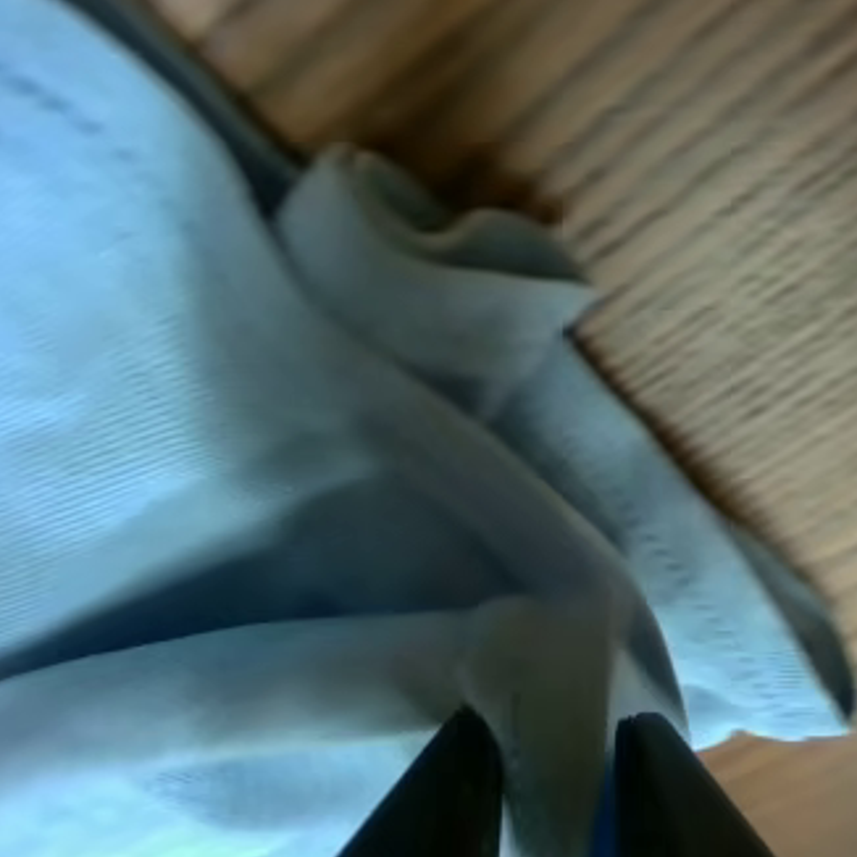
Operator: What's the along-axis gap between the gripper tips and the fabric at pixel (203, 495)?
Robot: 2.6 cm.
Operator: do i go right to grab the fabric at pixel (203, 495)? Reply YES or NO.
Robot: NO.
